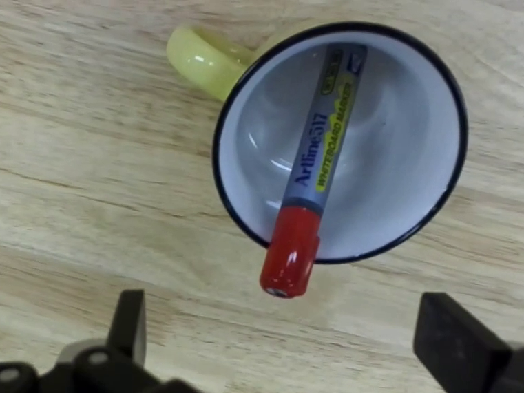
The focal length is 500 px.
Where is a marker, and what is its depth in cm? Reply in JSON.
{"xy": [288, 262], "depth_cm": 20.0}
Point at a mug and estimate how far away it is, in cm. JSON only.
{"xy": [405, 140], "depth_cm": 23.3}
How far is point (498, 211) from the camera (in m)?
0.289
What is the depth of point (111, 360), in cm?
11.5
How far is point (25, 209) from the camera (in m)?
0.326
